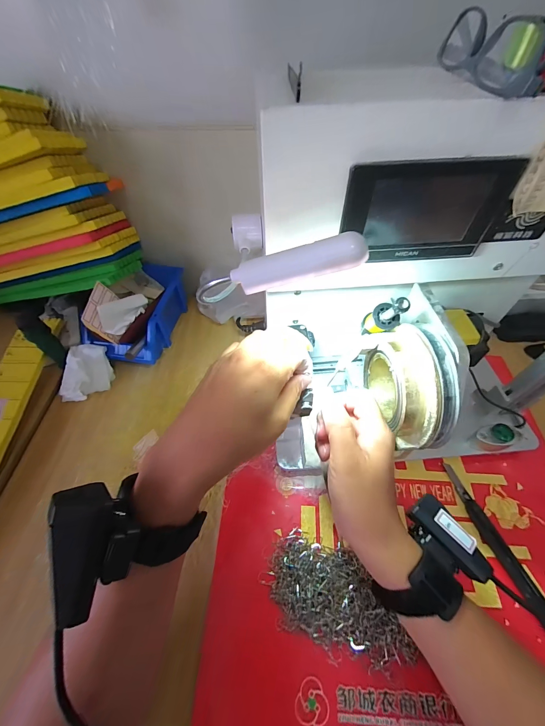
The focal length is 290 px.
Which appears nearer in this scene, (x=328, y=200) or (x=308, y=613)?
(x=328, y=200)

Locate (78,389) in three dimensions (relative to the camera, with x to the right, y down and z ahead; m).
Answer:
(-0.300, 0.041, 0.448)

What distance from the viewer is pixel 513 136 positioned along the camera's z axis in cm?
21.1

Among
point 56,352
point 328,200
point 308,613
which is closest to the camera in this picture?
point 328,200

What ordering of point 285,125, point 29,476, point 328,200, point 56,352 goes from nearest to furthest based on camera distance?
point 285,125 < point 328,200 < point 29,476 < point 56,352

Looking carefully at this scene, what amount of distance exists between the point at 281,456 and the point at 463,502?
0.761ft

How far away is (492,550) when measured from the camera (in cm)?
33.2

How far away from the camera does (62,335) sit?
1.637 feet

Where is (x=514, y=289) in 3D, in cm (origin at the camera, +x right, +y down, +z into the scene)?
(32.9, -10.0, 39.5)

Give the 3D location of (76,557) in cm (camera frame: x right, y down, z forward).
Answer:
(-11.1, 11.1, 16.5)

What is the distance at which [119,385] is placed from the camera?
479 millimetres

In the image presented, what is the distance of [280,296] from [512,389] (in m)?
0.326

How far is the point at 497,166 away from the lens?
0.226 meters

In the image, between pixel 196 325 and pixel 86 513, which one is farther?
pixel 196 325

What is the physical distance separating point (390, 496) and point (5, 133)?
21.48 inches

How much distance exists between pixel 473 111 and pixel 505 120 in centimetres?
2.5

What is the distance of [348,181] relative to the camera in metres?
0.229

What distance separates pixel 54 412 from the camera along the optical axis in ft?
1.484

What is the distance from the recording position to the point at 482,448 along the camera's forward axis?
0.385 metres

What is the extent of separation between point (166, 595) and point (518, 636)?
34.9 cm

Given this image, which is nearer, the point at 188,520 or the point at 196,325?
the point at 188,520

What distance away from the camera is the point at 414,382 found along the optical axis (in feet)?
0.809

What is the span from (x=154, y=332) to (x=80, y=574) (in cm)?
35.0
